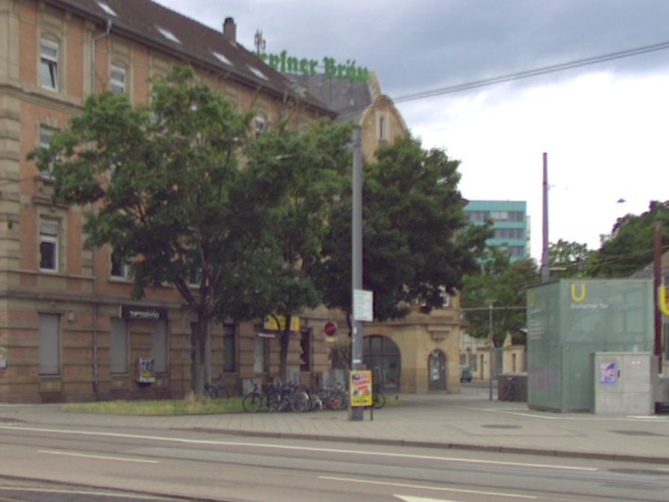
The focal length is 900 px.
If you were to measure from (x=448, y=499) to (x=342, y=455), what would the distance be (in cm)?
584

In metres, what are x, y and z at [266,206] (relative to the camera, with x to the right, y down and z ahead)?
(-2.45, -1.49, 31.91)

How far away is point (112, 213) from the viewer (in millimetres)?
29825

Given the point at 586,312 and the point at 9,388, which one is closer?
the point at 586,312

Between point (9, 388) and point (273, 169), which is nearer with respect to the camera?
point (273, 169)

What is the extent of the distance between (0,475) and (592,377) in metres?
20.8

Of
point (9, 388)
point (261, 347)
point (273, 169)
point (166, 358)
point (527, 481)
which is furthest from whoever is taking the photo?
point (261, 347)

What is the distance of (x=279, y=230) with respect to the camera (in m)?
36.1

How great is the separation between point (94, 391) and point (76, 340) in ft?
7.37

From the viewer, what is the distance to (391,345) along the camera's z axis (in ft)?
222

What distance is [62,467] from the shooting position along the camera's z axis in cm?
1320

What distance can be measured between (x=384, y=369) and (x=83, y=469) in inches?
2130

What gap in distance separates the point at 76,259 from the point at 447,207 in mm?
15812

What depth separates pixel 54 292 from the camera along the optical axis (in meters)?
33.9

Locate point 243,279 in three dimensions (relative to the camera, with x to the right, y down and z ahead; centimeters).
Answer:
(-319, 97, 3127)

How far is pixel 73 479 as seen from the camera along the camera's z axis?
11.3 m

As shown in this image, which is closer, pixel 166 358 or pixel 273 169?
pixel 273 169

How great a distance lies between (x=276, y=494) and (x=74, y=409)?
19960mm

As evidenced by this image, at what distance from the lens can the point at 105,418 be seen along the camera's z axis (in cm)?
2590

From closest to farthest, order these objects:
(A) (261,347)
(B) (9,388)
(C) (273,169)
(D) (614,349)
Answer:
(C) (273,169)
(D) (614,349)
(B) (9,388)
(A) (261,347)

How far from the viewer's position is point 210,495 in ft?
33.3

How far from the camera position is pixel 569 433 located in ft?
66.7

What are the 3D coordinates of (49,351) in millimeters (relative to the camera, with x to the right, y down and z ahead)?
(-11120, 3751, 33768)
